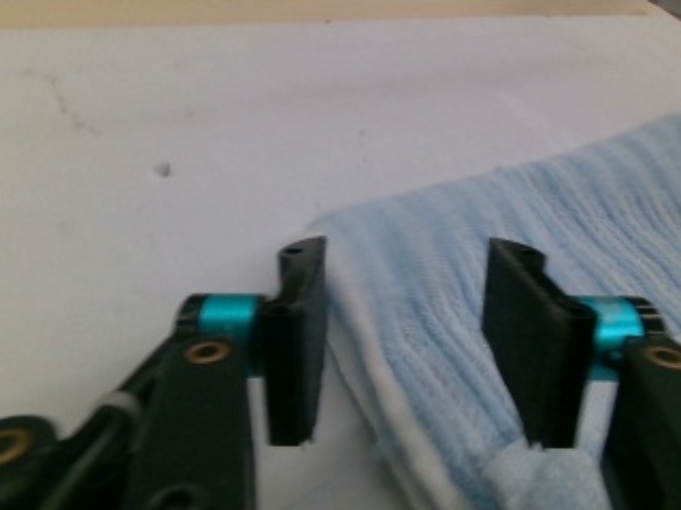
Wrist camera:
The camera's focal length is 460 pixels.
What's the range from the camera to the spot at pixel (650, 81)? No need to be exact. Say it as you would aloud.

thirty-three centimetres

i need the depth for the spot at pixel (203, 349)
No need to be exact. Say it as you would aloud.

seven centimetres

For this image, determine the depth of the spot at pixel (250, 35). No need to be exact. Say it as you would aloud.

twenty-three centimetres

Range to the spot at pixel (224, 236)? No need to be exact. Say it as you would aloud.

fifteen centimetres

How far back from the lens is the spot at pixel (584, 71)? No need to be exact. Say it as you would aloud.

thirty-one centimetres

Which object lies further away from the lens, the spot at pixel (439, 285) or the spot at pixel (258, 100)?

the spot at pixel (258, 100)

